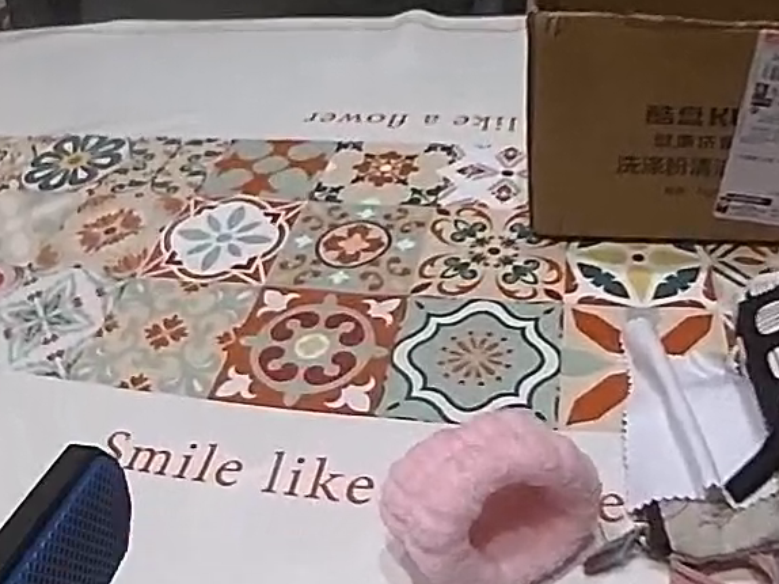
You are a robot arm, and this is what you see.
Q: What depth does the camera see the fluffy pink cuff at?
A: 30.9 centimeters
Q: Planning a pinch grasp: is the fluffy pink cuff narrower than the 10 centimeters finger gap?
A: Yes
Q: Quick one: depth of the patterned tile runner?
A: 50.5 centimeters
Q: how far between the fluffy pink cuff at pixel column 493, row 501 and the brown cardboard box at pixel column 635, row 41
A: 26.7 centimeters
